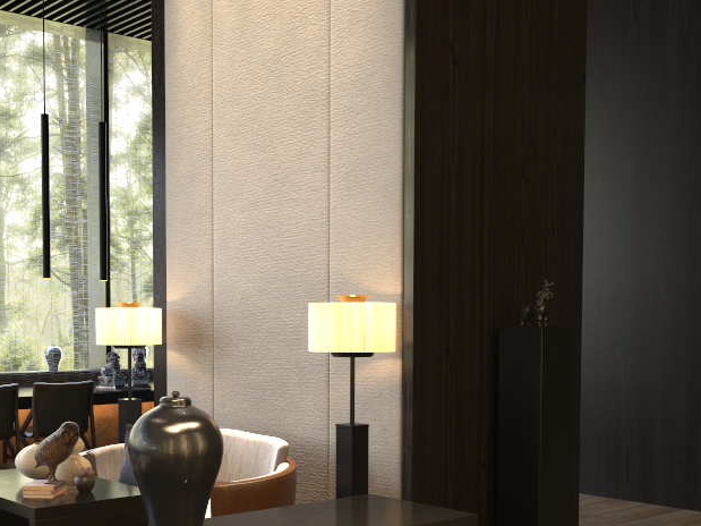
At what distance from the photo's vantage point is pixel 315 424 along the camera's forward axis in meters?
4.89

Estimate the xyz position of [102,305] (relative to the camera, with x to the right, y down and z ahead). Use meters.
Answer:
(-2.34, 0.39, 9.34)

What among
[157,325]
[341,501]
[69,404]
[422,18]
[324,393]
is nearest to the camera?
[341,501]

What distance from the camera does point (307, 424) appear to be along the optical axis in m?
4.93

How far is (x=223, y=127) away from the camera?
5530 mm

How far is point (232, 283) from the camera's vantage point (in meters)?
5.42

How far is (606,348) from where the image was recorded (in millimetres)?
7204

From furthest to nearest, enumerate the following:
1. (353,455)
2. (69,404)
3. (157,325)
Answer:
(69,404) → (157,325) → (353,455)

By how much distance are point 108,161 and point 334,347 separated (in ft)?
19.2

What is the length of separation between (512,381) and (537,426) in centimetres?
24

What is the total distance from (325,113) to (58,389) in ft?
10.0

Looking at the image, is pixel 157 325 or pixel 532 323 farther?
pixel 157 325

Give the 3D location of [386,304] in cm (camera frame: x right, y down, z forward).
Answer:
(15, 17, 423)

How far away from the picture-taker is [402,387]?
4483 mm

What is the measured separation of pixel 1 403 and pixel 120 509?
291cm

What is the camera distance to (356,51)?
4.79 metres

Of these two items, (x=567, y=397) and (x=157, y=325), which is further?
(x=157, y=325)

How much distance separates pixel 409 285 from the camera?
446 cm

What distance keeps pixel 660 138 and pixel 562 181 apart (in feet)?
6.96

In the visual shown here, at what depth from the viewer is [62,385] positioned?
676 cm

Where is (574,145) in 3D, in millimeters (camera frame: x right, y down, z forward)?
(1124, -580, 5272)

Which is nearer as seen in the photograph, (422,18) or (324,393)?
(422,18)

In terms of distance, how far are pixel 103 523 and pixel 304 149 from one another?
2.10m
